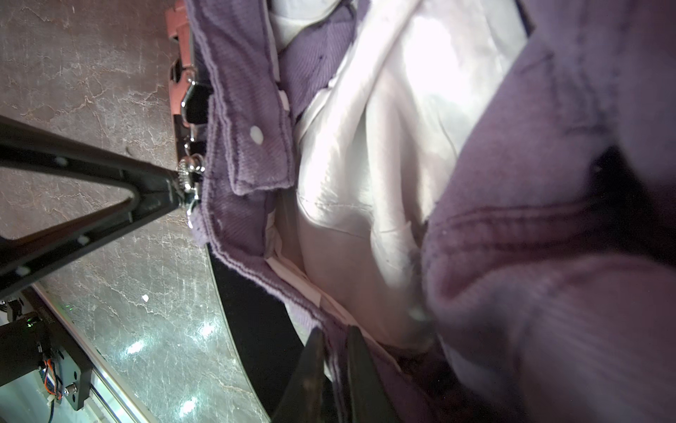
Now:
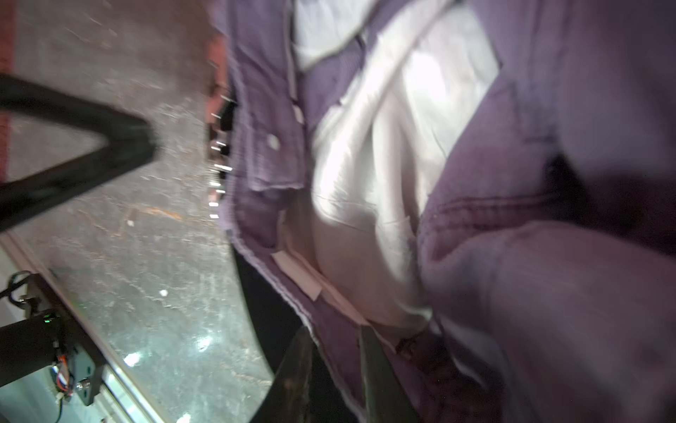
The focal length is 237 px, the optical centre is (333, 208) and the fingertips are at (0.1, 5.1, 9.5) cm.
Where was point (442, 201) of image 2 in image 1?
[454, 212]
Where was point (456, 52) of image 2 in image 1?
[471, 15]
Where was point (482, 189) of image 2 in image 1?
[505, 196]
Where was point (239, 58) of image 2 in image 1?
[208, 30]
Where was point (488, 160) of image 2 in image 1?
[514, 159]
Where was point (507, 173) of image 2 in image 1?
[539, 175]
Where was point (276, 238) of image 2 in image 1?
[264, 245]
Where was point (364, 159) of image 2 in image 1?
[356, 153]
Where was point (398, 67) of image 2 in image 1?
[397, 38]
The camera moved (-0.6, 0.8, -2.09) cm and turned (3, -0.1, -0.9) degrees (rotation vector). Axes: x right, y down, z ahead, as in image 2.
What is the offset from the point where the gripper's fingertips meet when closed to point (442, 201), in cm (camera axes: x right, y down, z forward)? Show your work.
Match in image 1: (454, 212)
Lens distortion: small
With the camera's turn undone = (454, 212) rotated by (-3, 0.1, 0.9) degrees = (455, 226)
Shift in y = 226 − 201 = 25 px
Pixels from centre = 226 − 208 = 18 px
Depth = (focal length × move down − pixels from centre × move ahead) / shift = (237 × 0.8 − 18 × (-2.09)) / 25 = (189.6 − (-37.62)) / 25 = 227.22 / 25 = 9.1 cm
Right of the camera = (x − centre x) × depth / focal length = (442 − 333) × 9.1 / 237 = 4.2 cm
Down from the camera = (y − centre y) × depth / focal length = (201 − 208) × 9.1 / 237 = -0.3 cm
From the fingertips = (right, down, depth) − fingertips = (4.2, -0.3, 9.1) − (0.1, 5.1, 9.5) = (4.1, -5.4, -0.4) cm
Between the fingers? no
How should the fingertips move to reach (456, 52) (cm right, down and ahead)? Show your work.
Match in image 1: (471, 15)
Lens distortion: small
With the camera's turn undone = (471, 15) rotated by (-3, 0.1, 0.9) degrees = (469, 37)
Shift in y = 37 − 52 = -15 px
Pixels from centre = 37 − 208 = -171 px
Depth = (focal length × move down − pixels from centre × move ahead) / shift = (237 × 0.8 − (-171) × (-2.09)) / (-15) = (189.6 − 357.39) / (-15) = -167.79 / (-15) = 11.2 cm
Right of the camera ≈ 5.9 cm
Down from the camera ≈ -6.9 cm
From the fingertips = (right, down, depth) − fingertips = (5.9, -6.9, 11.2) − (0.1, 5.1, 9.5) = (5.8, -12.0, 1.7) cm
Between the fingers? no
